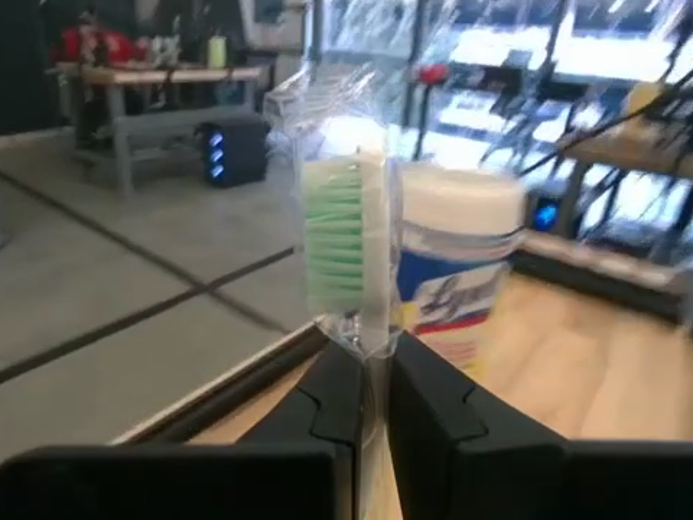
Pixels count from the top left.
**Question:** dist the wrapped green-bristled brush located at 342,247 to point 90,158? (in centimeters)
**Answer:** approx. 406.4 cm

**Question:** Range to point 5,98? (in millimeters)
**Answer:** approx. 3989 mm

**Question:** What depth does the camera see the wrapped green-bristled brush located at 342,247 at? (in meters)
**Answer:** approx. 0.091 m

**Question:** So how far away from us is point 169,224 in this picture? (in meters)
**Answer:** approx. 3.035 m

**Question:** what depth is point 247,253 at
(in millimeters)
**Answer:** approx. 2740 mm

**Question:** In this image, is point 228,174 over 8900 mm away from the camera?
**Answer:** nope

